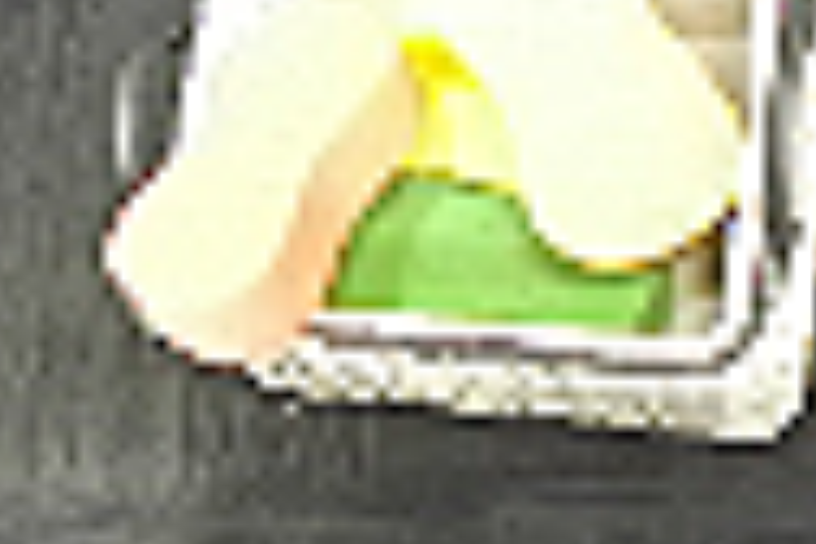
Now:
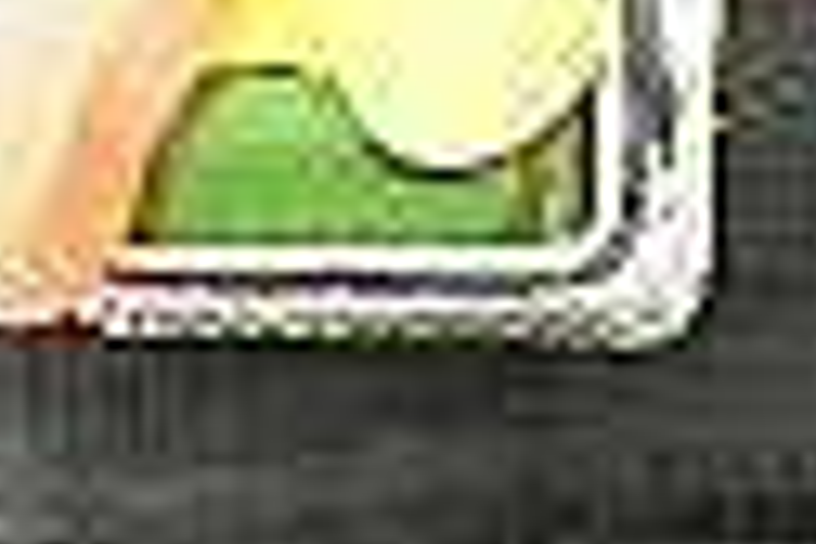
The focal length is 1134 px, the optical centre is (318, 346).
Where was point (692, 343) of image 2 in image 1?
[790, 441]
